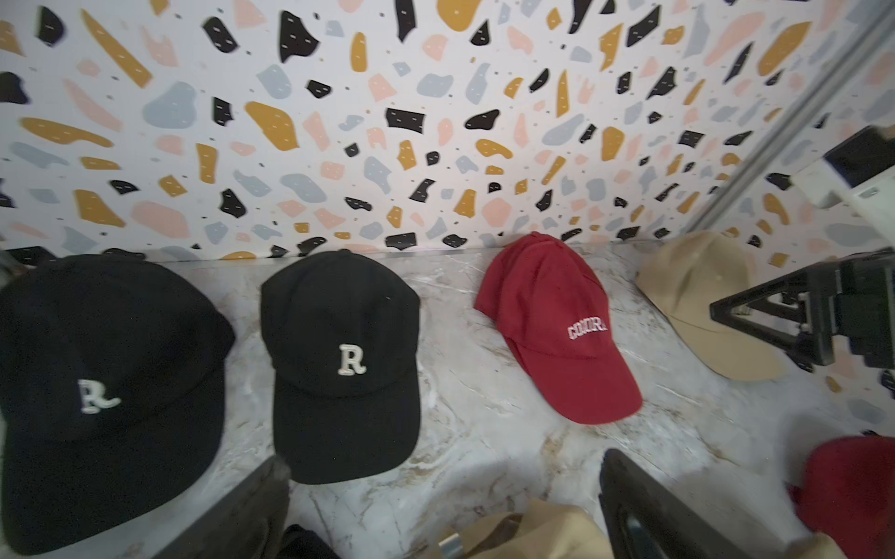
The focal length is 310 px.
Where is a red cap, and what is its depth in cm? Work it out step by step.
Location: (542, 296)
Edges: (522, 367), (608, 301)
Apparent size = sqrt((608 - 522)^2 + (367 - 301)^2) = 108 px
Physical size ≈ 14.9 cm
Distance = focal length * physical size / apparent size = 310 * 14.9 / 108 = 42.8 cm
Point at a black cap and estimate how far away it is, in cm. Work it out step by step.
Location: (340, 309)
Edges: (276, 373), (415, 357)
Apparent size = sqrt((415 - 276)^2 + (373 - 357)^2) = 140 px
Physical size ≈ 15.9 cm
Distance = focal length * physical size / apparent size = 310 * 15.9 / 140 = 35.2 cm
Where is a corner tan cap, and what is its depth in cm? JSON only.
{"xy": [694, 272], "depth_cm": 52.5}
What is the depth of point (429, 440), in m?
0.356
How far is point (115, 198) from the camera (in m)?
0.386
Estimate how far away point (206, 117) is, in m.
0.349
